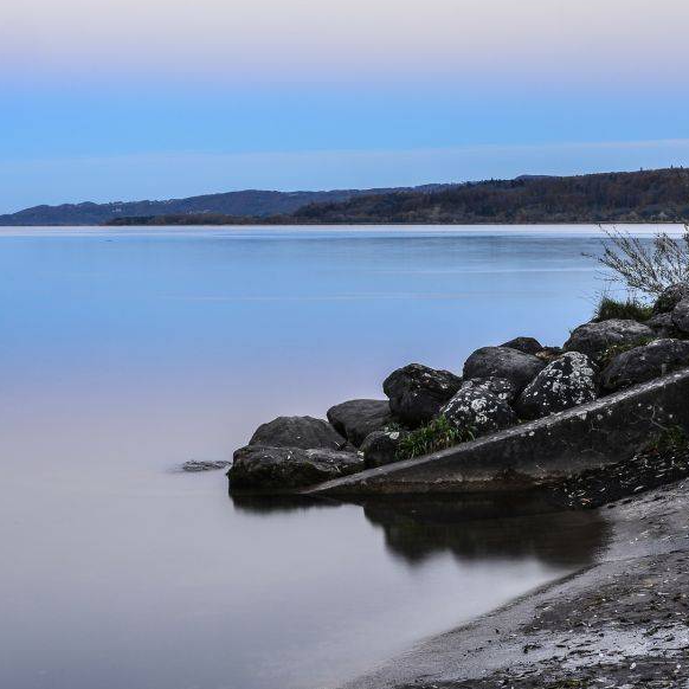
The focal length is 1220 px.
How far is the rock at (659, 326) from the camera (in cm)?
1368.0
